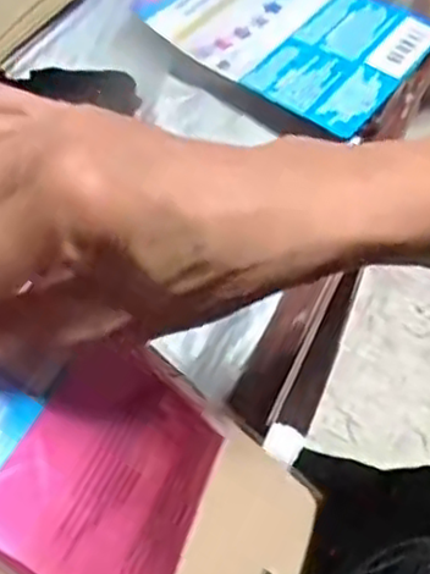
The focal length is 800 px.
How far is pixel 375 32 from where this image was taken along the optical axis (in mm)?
518

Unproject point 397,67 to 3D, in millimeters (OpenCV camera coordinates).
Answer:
(115, -138, 498)

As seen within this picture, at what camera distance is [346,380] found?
3.865 feet

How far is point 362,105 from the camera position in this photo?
48.3cm

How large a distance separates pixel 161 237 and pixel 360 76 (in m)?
0.31

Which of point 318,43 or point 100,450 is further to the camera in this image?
point 318,43

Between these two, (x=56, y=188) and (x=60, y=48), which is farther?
(x=60, y=48)

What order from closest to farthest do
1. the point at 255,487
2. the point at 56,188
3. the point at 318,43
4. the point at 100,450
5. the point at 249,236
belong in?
1. the point at 56,188
2. the point at 249,236
3. the point at 100,450
4. the point at 255,487
5. the point at 318,43

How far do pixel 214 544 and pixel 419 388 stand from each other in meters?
0.94

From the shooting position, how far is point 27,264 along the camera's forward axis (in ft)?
0.72

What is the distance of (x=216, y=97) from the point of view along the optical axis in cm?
51.2

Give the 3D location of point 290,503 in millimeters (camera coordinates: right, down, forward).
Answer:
(30, 86, 327)

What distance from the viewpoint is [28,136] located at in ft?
0.75

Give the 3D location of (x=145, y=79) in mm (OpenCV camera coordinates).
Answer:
(-45, -136, 513)

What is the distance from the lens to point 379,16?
521mm

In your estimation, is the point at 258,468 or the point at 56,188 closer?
the point at 56,188

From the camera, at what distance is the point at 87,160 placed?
0.22 m

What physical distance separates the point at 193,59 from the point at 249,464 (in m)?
0.29

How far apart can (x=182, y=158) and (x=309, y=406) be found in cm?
77.4

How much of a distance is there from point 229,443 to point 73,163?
148 mm

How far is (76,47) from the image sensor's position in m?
0.52

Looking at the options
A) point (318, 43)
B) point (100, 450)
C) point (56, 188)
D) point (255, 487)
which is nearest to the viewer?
point (56, 188)

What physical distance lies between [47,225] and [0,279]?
0.02 meters
